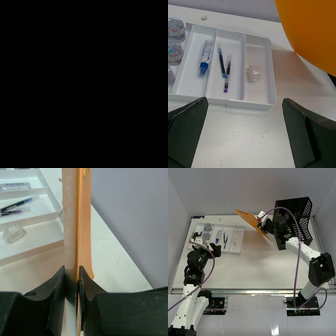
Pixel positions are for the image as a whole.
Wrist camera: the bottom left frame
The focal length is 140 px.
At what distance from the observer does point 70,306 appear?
0.13 m

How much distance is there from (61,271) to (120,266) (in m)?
0.39

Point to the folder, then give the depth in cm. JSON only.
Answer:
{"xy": [75, 220], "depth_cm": 10.3}

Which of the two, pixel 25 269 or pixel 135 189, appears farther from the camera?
pixel 135 189

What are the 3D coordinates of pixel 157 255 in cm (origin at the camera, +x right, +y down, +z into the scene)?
(24.1, 1.3, 45.5)

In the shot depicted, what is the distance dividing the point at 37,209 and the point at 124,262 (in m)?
0.34

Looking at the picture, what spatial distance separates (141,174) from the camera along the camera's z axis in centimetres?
38.5

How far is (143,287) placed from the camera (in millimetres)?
484

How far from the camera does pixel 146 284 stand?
1.628ft

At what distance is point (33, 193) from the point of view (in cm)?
43.7

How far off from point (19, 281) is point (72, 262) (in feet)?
0.89

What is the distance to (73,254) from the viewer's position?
11.2 cm

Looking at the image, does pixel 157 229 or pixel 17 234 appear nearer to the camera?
pixel 17 234

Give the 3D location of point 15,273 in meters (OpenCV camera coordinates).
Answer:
(-0.171, 0.053, 0.335)

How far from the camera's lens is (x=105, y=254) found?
473 millimetres

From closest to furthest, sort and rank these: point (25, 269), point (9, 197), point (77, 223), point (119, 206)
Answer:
1. point (77, 223)
2. point (25, 269)
3. point (9, 197)
4. point (119, 206)

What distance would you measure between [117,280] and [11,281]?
1.024 ft

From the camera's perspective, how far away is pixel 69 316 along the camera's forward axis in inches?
5.21
